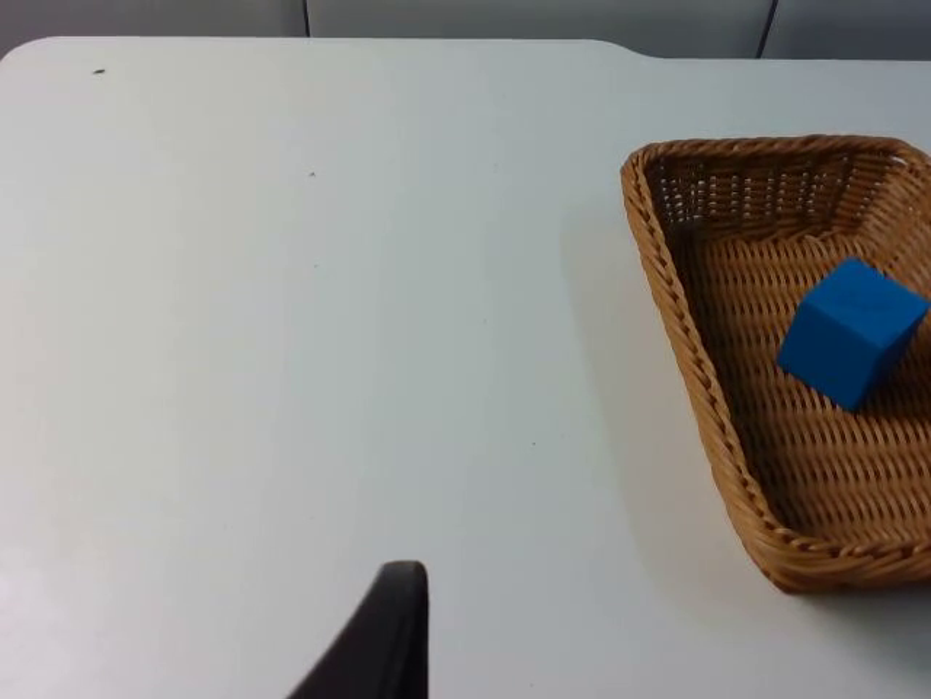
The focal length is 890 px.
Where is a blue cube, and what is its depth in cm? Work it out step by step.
Pixel: (854, 324)
Endpoints: (813, 388), (884, 276)
Size in the image = sqrt((884 - 813)**2 + (388 - 276)**2) = 133 px
Actual size ~ 7.0 cm
Depth = focal length * actual size / size in the image = 890 * 7.0 / 133 = 46.8 cm
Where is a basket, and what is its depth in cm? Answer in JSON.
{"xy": [742, 222], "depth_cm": 58.9}
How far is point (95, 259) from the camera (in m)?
0.57
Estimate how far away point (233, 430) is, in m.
0.49
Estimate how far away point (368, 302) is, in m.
0.56
